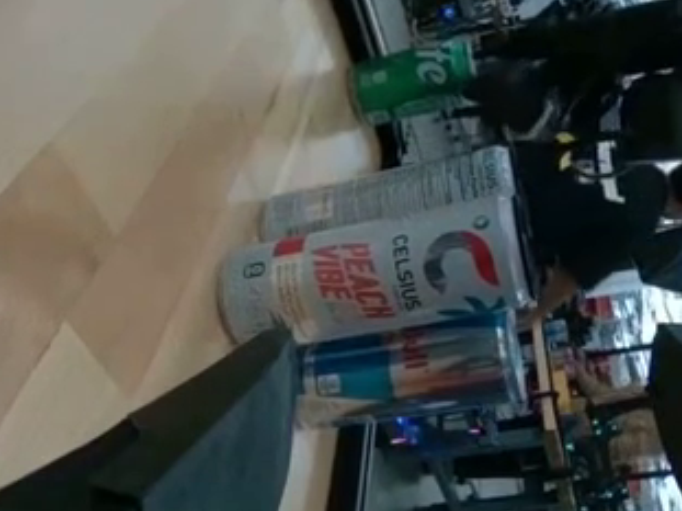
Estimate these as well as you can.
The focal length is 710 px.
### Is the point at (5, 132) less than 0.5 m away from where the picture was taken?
Yes

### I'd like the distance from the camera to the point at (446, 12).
Roughly 4.500 m

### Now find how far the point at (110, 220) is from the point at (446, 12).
Roughly 4.534 m

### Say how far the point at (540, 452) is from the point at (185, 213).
Roughly 3.511 m

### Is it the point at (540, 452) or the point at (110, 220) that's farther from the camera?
The point at (540, 452)

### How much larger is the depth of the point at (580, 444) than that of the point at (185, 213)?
Roughly 3.095 m

